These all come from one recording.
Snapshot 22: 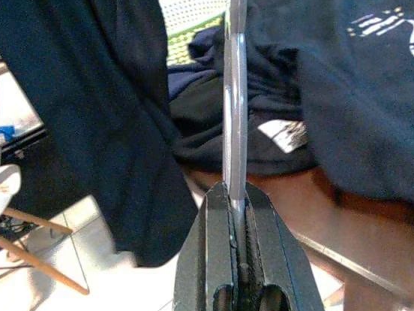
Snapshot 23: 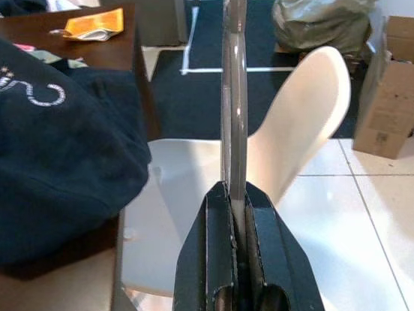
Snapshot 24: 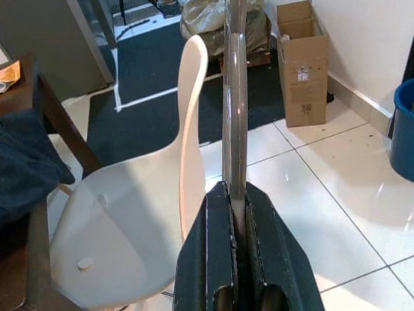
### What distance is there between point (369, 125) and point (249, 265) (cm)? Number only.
139.0

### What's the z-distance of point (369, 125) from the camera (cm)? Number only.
127.8

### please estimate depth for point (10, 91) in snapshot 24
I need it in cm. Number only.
61.7

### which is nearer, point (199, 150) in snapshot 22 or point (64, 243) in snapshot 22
point (199, 150) in snapshot 22

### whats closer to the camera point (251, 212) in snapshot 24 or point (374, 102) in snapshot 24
point (251, 212) in snapshot 24

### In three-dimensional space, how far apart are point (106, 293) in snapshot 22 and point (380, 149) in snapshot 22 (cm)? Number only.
112.9

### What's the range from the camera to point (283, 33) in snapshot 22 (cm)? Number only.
32.0

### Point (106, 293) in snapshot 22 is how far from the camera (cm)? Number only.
109.7

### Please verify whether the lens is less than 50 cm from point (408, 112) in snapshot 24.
No.

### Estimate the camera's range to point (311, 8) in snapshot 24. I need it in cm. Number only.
139.4

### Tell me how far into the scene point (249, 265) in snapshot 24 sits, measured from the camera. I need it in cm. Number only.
7.5

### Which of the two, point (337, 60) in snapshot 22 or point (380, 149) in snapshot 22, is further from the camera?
point (337, 60) in snapshot 22

